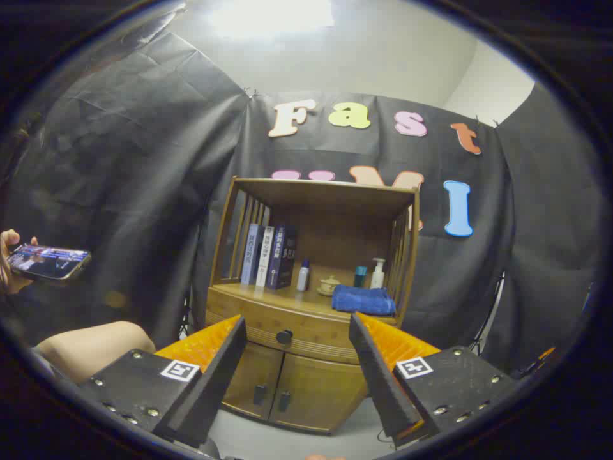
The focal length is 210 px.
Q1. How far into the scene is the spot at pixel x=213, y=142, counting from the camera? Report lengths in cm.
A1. 91.5 centimetres.

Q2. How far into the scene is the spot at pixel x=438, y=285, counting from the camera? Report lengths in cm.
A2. 76.5 centimetres.

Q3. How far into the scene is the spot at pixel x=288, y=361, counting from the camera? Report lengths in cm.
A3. 44.9 centimetres.

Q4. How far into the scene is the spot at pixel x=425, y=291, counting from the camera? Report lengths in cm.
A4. 77.4 centimetres.

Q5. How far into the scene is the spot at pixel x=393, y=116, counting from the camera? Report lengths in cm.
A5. 95.4 centimetres.

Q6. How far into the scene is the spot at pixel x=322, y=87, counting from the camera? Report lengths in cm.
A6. 111.7 centimetres.

